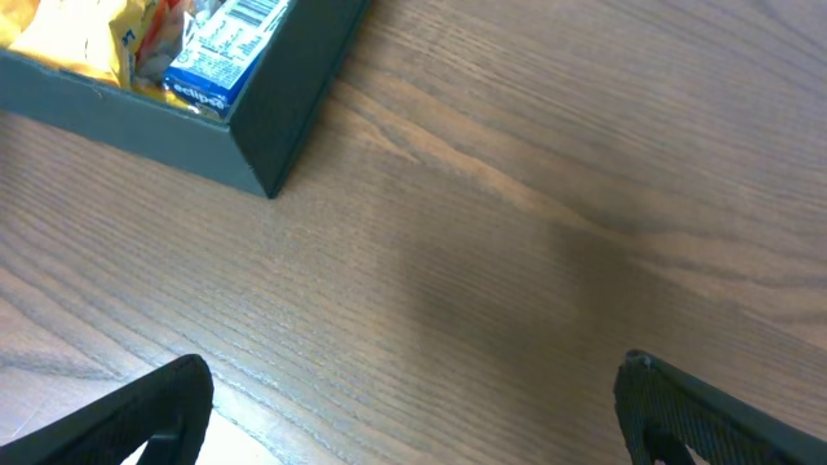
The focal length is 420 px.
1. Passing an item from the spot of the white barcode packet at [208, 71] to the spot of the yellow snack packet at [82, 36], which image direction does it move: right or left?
left
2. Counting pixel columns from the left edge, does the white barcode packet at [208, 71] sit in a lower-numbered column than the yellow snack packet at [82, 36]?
no
